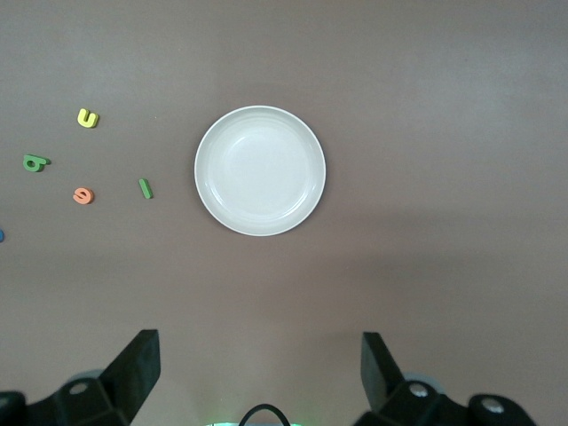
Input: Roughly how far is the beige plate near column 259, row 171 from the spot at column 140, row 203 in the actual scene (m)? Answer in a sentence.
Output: A string stretched from the beige plate near column 259, row 171 to the spot at column 140, row 203 would measure 0.197 m.
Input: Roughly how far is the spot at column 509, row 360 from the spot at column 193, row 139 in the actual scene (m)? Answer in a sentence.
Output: A string stretched from the spot at column 509, row 360 to the spot at column 193, row 139 would measure 0.704 m.
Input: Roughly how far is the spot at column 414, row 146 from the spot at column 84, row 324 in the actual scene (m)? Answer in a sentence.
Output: A string stretched from the spot at column 414, row 146 to the spot at column 84, row 324 would measure 0.632 m.
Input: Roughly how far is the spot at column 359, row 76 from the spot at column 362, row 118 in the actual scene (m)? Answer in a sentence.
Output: A string stretched from the spot at column 359, row 76 to the spot at column 362, row 118 would measure 0.062 m.
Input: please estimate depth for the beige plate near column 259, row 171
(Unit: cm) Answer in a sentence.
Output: Seen from the camera, the beige plate near column 259, row 171 lies at a depth of 54.2 cm.
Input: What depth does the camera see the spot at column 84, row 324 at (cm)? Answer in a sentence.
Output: Along the camera's viewing axis, the spot at column 84, row 324 is 59.1 cm out.
